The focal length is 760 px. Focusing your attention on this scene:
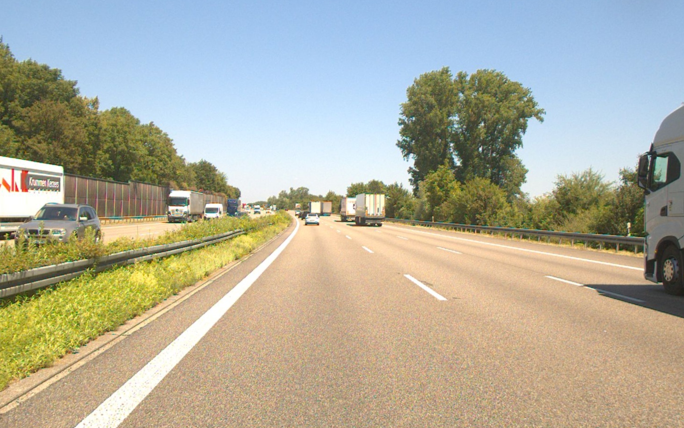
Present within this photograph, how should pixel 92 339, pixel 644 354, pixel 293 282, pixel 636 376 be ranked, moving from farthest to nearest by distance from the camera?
1. pixel 293 282
2. pixel 92 339
3. pixel 644 354
4. pixel 636 376

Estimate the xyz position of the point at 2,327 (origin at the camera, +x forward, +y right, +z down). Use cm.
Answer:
(765, -343, 109)

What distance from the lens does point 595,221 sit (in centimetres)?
4257

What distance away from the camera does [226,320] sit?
36.4 feet

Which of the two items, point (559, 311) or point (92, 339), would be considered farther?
point (559, 311)

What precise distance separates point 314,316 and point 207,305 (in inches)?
88.5

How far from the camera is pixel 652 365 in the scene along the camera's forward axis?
25.8 feet

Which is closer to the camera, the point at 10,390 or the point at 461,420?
the point at 461,420

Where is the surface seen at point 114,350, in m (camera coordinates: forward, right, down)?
(8.55, -2.57, 1.47)

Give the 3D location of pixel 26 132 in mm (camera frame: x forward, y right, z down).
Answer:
(77090, -32180, -7898)

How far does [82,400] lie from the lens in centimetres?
622

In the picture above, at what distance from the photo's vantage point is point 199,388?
677 cm

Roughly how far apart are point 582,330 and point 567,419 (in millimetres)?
4814

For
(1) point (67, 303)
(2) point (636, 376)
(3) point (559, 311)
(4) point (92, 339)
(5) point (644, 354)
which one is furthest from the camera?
(3) point (559, 311)

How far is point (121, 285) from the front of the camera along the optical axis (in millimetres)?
12476

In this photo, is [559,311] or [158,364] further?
[559,311]

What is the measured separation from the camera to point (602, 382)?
7129 mm

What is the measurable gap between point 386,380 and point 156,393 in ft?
6.85

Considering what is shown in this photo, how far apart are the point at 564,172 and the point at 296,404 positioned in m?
48.1

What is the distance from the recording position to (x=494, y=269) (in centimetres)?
2165

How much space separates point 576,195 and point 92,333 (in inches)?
1780

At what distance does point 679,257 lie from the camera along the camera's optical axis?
1529cm

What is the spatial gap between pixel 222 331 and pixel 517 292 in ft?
24.2
